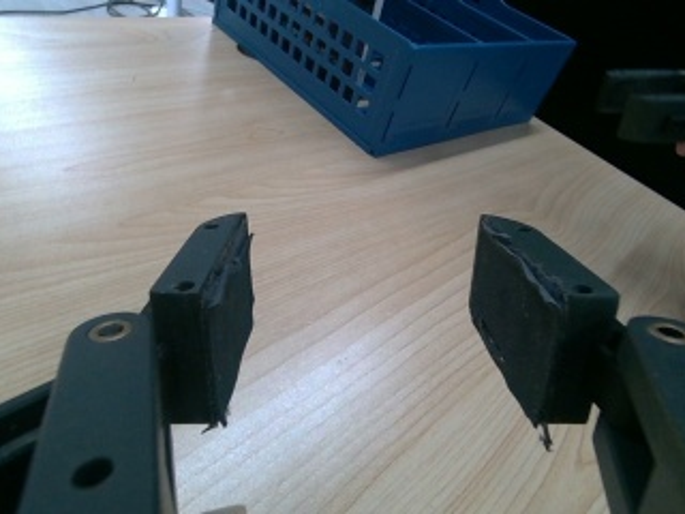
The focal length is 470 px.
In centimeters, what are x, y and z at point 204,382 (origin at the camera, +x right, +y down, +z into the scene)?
(-2.4, 2.2, 8.1)

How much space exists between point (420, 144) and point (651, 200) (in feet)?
0.808

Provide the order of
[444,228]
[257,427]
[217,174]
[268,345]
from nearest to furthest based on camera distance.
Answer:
[257,427] → [268,345] → [217,174] → [444,228]

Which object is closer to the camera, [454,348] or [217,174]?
[454,348]

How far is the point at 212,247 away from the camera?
91mm

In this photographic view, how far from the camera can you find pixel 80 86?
0.328m

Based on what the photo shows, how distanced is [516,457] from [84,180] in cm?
26.9

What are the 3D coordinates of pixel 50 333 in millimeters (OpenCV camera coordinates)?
(-123, 32, 193)

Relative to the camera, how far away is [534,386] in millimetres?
83

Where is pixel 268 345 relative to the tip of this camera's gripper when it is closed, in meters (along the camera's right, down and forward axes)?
(-0.042, 0.034, 0.104)

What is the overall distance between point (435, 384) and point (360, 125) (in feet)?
0.718

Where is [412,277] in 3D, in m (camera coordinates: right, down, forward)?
(0.042, 0.012, 0.280)

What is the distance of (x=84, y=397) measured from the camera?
60 mm

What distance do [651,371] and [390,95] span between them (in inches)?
12.06

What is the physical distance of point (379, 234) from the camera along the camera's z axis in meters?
0.301

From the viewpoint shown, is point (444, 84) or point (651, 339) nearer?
point (651, 339)

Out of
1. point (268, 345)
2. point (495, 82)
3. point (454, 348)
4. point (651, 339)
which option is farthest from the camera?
point (495, 82)

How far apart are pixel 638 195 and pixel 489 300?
44.4 centimetres

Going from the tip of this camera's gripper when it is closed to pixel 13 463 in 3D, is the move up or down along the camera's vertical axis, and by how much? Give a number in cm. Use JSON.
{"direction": "down", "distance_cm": 2.1}

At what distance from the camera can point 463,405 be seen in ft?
0.734

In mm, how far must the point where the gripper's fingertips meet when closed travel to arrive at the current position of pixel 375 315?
139

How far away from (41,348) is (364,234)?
0.601ft

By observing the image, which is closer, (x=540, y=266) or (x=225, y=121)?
(x=540, y=266)

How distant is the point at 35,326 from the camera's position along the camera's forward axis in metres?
0.193

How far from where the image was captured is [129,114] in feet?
1.047

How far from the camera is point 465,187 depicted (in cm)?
37.5

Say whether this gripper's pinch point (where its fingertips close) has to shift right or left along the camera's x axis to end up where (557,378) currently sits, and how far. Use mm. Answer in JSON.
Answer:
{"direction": "right", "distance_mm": 29}
